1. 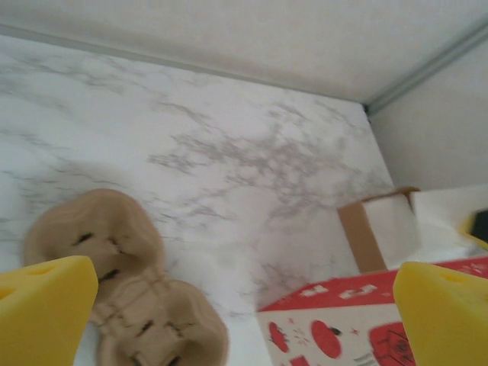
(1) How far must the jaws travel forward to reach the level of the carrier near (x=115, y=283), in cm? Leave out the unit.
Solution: 12.2
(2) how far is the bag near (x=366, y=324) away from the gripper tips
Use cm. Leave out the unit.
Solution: 22.1
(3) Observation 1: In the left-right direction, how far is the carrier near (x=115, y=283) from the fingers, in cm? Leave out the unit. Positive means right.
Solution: -12.1
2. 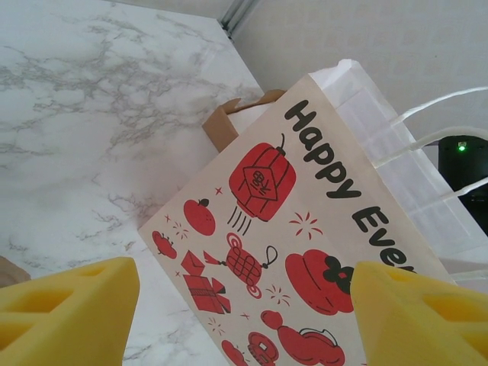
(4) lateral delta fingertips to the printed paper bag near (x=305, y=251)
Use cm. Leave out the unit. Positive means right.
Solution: +4.2
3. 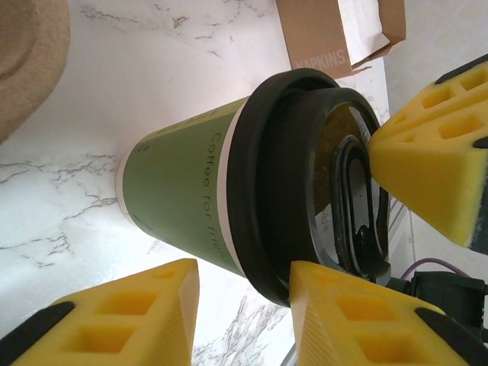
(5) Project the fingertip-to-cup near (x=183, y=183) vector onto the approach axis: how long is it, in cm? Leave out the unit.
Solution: 2.4
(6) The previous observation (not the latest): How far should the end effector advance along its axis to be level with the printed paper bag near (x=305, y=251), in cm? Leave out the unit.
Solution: 9.5
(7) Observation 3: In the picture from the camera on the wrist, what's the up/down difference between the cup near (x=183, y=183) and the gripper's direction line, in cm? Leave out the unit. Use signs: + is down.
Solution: -2.0
